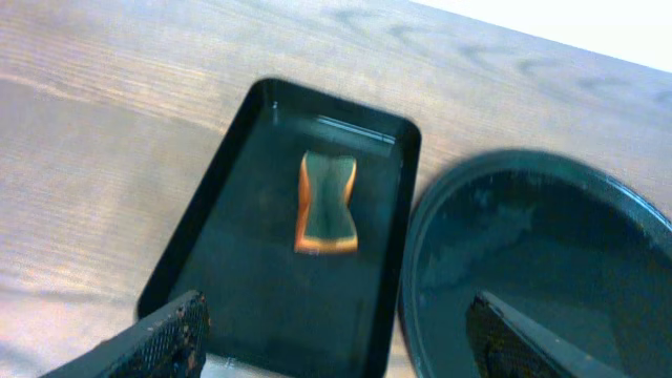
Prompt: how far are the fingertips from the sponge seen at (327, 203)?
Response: 222 mm

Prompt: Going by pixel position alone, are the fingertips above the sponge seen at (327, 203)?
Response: no

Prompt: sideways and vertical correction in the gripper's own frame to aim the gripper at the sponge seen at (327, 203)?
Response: 10 mm left; 78 mm down

